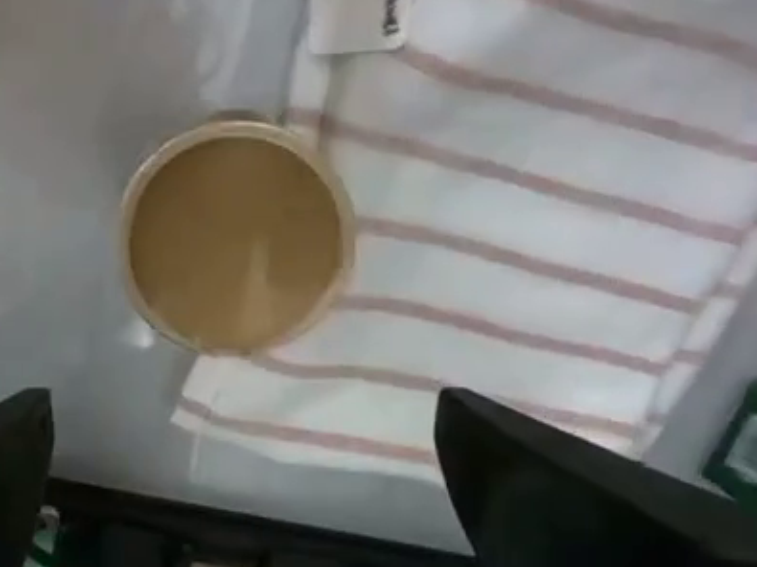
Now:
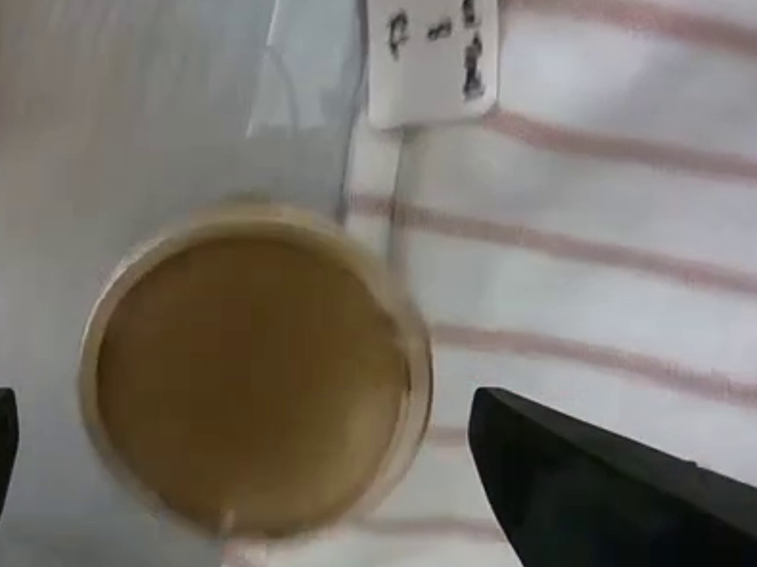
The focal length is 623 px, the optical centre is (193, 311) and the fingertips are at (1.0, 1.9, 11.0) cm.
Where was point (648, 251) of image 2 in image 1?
[509, 165]
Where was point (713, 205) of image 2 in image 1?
[559, 132]
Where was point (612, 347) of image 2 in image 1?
[480, 239]
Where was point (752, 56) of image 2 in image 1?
[593, 20]
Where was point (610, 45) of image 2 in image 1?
[496, 2]
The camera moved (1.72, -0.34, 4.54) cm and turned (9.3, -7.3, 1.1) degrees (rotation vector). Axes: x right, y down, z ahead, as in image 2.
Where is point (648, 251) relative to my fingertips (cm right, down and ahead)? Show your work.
Same point in image 1: (509, 165)
Lens distortion: small
With the camera's turn undone = (509, 165) rotated by (-9.3, 7.3, -1.1) degrees = (604, 255)
Shift in x = 604 - 648 = -44 px
Pixels from centre = 604 - 193 = 411 px
Depth = (focal length * move right - pixels from centre * move ahead) / shift = (623 * 1.72 - 411 * 4.54) / (-44) = (1071.56 - 1865.94) / (-44) = -794.38 / (-44) = 18.1 cm
Right of the camera: about 13.4 cm
Down from the camera: about -1.8 cm
From the fingertips = (right, down, depth) - fingertips = (13.4, -1.8, 18.1) - (1.0, 1.9, 11.0) = (12.4, -3.7, 7.1) cm
Between the fingers? no
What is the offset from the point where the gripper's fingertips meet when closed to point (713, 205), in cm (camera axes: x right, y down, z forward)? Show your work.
Same point in image 1: (559, 132)
Lens distortion: small
With the camera's turn undone = (559, 132) rotated by (-9.3, 7.3, -1.1) degrees = (656, 219)
Shift in x = 656 - 713 = -57 px
Pixels from centre = 656 - 193 = 463 px
Depth = (focal length * move right - pixels from centre * move ahead) / shift = (623 * 1.72 - 463 * 4.54) / (-57) = (1071.56 - 2102.02) / (-57) = -1030.46 / (-57) = 18.1 cm
Right of the camera: about 15.3 cm
Down from the camera: about -3.1 cm
From the fingertips = (right, down, depth) - fingertips = (15.3, -3.1, 18.1) - (1.0, 1.9, 11.0) = (14.3, -5.0, 7.1) cm
Between the fingers? no
